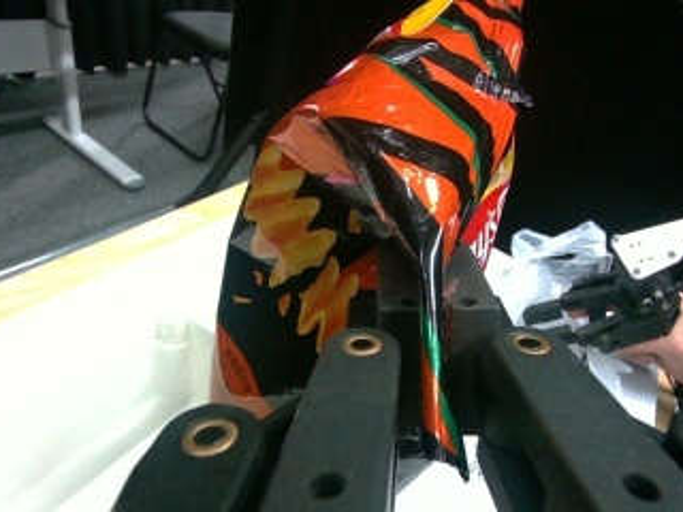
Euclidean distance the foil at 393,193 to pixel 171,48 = 2710 mm
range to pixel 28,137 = 1659 mm
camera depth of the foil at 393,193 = 86 mm
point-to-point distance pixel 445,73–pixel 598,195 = 1269 mm
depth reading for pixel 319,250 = 119 mm
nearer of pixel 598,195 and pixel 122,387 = Pixel 122,387
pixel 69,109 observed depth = 1616 mm
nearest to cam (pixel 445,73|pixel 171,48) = Pixel 445,73
